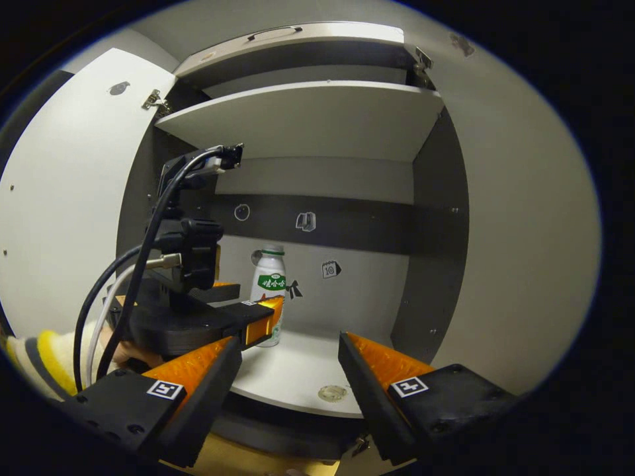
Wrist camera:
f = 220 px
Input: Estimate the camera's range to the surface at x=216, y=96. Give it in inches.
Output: About 14.5 inches
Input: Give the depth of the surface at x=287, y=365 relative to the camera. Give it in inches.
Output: About 10.5 inches
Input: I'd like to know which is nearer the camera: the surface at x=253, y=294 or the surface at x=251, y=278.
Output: The surface at x=253, y=294
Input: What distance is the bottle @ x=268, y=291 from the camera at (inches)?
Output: About 12.0 inches
